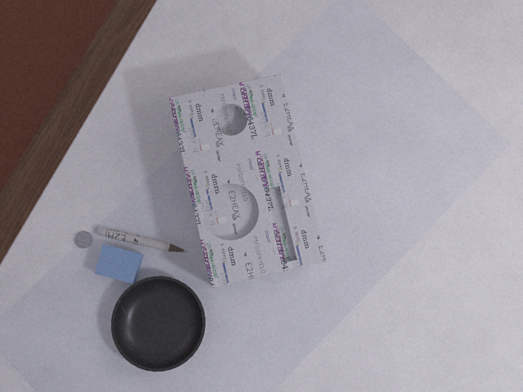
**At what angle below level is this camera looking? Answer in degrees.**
Around 82 degrees.

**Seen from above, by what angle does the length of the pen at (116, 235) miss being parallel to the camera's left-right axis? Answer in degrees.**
Around 13 degrees.

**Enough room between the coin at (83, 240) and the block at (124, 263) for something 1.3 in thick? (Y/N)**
N.

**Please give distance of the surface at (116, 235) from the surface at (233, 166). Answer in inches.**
Around 5.7 in.

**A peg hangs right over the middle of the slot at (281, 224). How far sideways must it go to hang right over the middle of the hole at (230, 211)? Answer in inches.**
Around 2.0 in.

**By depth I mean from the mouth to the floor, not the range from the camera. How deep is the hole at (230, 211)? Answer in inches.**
Around 0.4 in.

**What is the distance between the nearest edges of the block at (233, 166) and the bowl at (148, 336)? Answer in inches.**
Around 0.7 in.

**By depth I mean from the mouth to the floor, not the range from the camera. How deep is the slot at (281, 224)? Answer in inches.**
Around 0.3 in.

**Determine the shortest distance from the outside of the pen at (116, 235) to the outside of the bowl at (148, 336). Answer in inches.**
Around 1.1 in.

